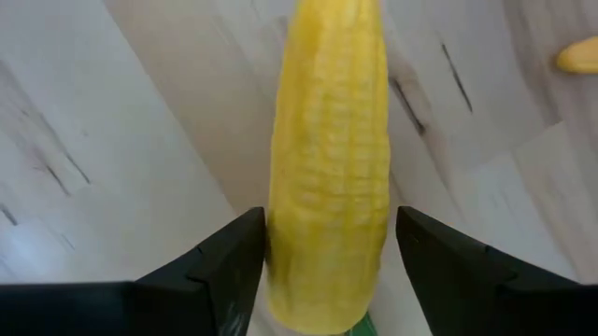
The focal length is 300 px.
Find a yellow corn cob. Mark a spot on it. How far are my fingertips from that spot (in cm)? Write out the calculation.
Where the fingertips would meet: pixel (332, 222), depth ~ 10.9 cm
Yellow corn cob: pixel (326, 168), depth ~ 8.8 cm
Forward = object depth - fingertip depth = 8.8 - 10.9 = -2.1 cm
Right of the fingertips ~ -0.4 cm
Down from the fingertips ~ -1.9 cm
Straight-line distance = sqrt(forward**2 + right**2 + down**2) = sqrt((-2.1)**2 + (-0.4)**2 + (-1.9)**2) = 2.9 cm
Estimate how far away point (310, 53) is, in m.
0.086
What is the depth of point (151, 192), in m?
0.122
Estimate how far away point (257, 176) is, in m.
0.122
